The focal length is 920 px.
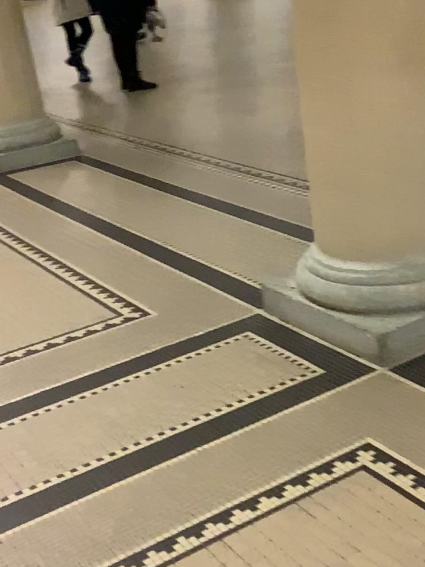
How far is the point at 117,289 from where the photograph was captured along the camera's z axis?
3.94 metres

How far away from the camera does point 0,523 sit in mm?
2398

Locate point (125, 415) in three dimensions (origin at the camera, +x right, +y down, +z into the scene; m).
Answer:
(-0.27, 0.41, 2.87)

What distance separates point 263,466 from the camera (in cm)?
247

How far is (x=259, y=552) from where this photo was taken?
2.12m

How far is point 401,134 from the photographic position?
2893 mm

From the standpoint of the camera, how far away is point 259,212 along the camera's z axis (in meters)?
4.71

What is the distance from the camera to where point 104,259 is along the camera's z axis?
14.3ft

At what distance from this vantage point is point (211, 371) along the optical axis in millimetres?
3066

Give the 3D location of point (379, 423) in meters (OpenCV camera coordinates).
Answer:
(0.48, 0.40, 2.59)

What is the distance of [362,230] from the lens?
305 centimetres

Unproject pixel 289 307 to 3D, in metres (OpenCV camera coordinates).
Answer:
(0.29, 0.09, 3.46)
